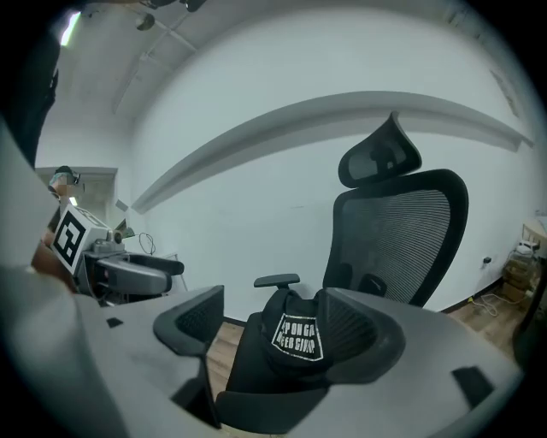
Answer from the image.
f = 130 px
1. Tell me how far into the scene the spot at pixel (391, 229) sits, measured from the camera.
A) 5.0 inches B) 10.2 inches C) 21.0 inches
B) 10.2 inches
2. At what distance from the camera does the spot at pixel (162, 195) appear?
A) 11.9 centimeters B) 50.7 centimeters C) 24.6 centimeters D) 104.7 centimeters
D) 104.7 centimeters
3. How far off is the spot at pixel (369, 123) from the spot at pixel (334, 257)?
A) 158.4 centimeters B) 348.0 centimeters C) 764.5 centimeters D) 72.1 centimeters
D) 72.1 centimeters
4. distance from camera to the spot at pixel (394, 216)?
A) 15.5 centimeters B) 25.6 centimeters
B) 25.6 centimeters
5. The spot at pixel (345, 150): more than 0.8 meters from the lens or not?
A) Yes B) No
B) No
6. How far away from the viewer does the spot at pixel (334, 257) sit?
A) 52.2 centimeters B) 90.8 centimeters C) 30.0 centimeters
A) 52.2 centimeters
